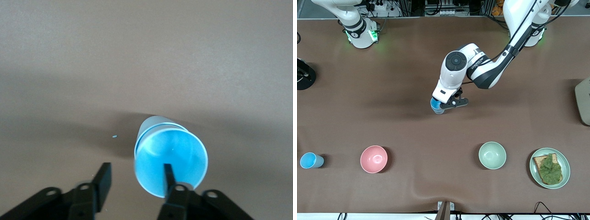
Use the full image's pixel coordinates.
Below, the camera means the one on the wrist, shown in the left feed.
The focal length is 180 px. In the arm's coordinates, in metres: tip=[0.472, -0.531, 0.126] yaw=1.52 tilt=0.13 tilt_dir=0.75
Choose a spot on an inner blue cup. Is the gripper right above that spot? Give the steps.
Inner blue cup: at (176, 158)
Going straight down, the gripper lands at: (135, 159)
Error right in the image ~ 0.062 m
Error up in the image ~ -0.027 m
Image right, in the arm's axes = (cos(yaw), sin(yaw)) = (cos(1.52), sin(1.52)) = (0.051, 0.999)
Image up, in the arm's axes = (-sin(yaw), cos(yaw)) = (-0.999, 0.051)
Move = error right * image right + error up * image up = 0.062 * (0.051, 0.999) + (-0.027) * (-0.999, 0.051) = (0.030, 0.061) m
Goal = tip + move = (0.472, -0.531) + (0.030, 0.061) = (0.502, -0.470) m
Length of the move = sqrt(0.030**2 + 0.061**2) = 0.068 m
Lined up (within 0.02 m)? 0.068 >= 0.02, so no
